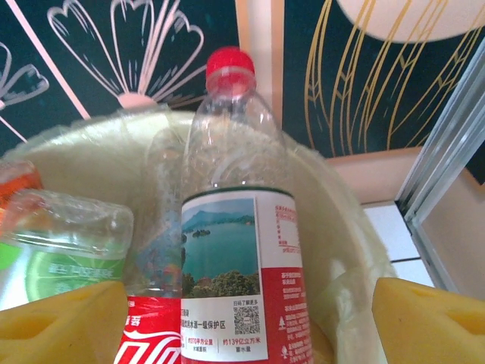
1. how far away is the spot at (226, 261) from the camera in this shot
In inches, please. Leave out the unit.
5.1
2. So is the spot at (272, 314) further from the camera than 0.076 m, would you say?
yes
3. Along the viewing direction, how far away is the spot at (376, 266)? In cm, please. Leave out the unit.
13.8
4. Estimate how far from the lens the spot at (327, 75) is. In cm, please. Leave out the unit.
32.2
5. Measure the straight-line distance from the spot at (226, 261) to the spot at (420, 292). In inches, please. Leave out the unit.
2.9
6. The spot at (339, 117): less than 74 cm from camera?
yes
